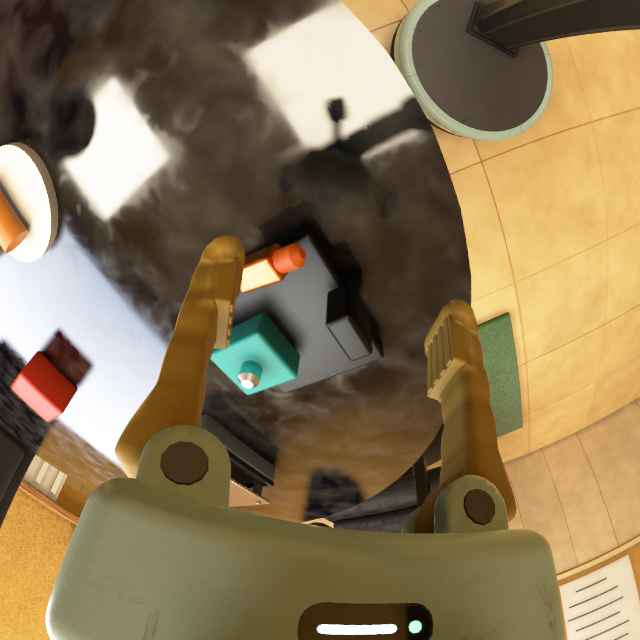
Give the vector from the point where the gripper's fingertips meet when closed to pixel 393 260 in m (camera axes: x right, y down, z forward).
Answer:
(0.044, -0.033, 0.089)

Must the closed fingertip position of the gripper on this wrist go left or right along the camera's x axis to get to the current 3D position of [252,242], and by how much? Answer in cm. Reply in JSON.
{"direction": "left", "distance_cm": 5.8}

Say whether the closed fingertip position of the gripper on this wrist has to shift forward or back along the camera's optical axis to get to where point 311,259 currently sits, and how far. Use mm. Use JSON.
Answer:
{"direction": "forward", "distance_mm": 68}

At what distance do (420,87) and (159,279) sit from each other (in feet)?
2.299

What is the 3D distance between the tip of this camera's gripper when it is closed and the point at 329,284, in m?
0.080

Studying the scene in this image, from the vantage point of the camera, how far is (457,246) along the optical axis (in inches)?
8.41

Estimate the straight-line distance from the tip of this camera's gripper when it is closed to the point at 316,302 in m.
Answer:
0.089

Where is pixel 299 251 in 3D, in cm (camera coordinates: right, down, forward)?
(-1.1, -3.6, 16.7)

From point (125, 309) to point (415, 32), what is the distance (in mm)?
783

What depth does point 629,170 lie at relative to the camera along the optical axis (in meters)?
0.726

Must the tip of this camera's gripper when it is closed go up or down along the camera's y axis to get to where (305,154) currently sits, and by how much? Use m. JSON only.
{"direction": "up", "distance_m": 0.094}

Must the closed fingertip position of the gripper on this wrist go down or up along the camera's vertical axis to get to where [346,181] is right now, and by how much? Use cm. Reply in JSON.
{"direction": "up", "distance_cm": 7.9}

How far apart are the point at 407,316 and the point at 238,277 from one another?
0.549 ft

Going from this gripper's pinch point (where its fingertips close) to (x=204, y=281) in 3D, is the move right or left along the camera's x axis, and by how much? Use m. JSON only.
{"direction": "left", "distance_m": 0.048}

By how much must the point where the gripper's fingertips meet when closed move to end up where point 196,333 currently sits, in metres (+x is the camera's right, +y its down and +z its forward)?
(-0.044, 0.014, -0.051)

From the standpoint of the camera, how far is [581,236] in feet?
3.046

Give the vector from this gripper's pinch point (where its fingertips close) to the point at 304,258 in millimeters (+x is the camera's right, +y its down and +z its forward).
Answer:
(-18, -23, 34)

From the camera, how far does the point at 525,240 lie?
0.973 meters

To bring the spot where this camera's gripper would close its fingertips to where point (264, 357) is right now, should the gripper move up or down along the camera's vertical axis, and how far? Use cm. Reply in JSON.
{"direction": "down", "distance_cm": 3.6}

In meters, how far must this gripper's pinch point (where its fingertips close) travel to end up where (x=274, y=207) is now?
0.104
